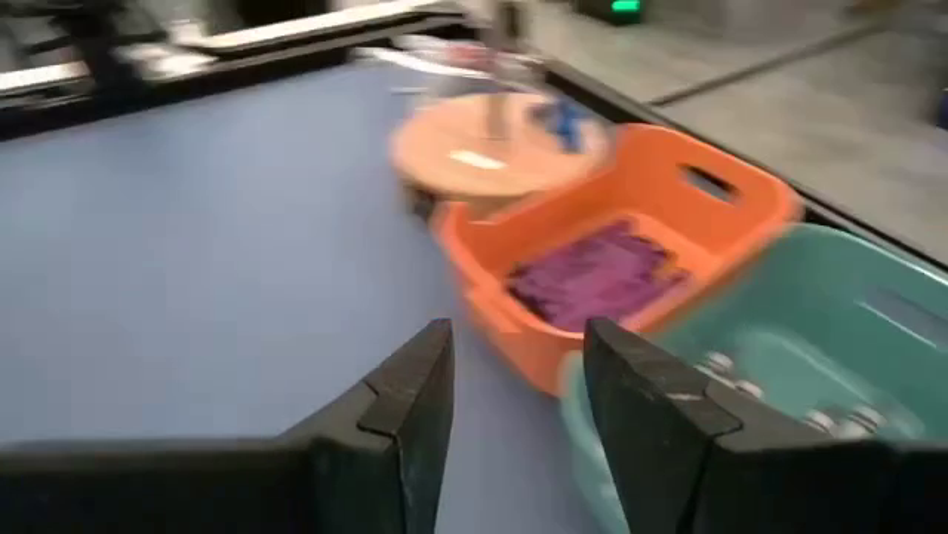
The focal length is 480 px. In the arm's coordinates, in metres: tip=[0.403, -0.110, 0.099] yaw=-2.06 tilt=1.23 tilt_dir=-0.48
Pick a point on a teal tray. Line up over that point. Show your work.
Teal tray: pixel (830, 341)
Where the gripper would land: (512, 530)
Offset right in the image ~ 0.148 m
Offset up in the image ~ 0.071 m
Image right, in the arm's axes = (cos(yaw), sin(yaw)) = (cos(-2.06), sin(-2.06)) = (-0.470, -0.883)
Image up, in the arm's axes = (-sin(yaw), cos(yaw)) = (0.883, -0.470)
Move = offset right * image right + offset up * image up = 0.148 * (-0.470, -0.883) + 0.071 * (0.883, -0.470) = (-0.007, -0.164) m
New position = tip + move = (0.403, -0.110) + (-0.007, -0.164) = (0.396, -0.274) m
Distance to move = sqrt((-0.007)**2 + (-0.164)**2) = 0.164 m
Already lined up (within 0.02 m)? 0.164 >= 0.02, so no
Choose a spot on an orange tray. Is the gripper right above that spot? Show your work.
Orange tray: pixel (622, 236)
Where the gripper would land: (512, 530)
Offset right in the image ~ 0.074 m
Offset up in the image ~ 0.154 m
Image right, in the arm's axes = (cos(yaw), sin(yaw)) = (cos(-2.06), sin(-2.06)) = (-0.470, -0.883)
Image up, in the arm's axes = (-sin(yaw), cos(yaw)) = (0.883, -0.470)
Move = offset right * image right + offset up * image up = 0.074 * (-0.470, -0.883) + 0.154 * (0.883, -0.470) = (0.101, -0.138) m
New position = tip + move = (0.403, -0.110) + (0.101, -0.138) = (0.504, -0.248) m
Distance to move = sqrt(0.101**2 + (-0.138)**2) = 0.171 m
Lined up (within 0.02 m)? 0.171 >= 0.02, so no
